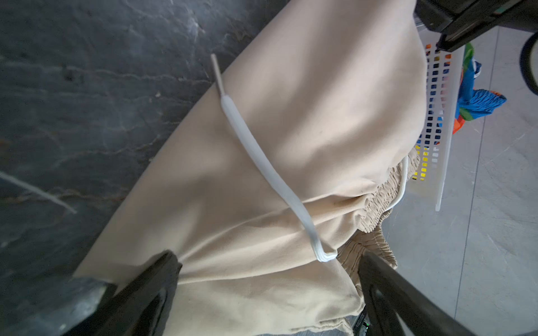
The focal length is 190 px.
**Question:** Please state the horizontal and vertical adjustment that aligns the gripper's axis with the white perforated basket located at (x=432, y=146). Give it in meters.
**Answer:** It's 0.313 metres to the right and 0.048 metres down.

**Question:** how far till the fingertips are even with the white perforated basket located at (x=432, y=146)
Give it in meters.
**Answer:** About 0.262 metres along the axis.

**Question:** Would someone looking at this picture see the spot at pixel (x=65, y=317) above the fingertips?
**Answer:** No.

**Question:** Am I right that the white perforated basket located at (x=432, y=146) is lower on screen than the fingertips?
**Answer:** No.

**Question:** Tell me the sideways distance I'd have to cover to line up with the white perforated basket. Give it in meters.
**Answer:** Just about 0.313 metres to the right.

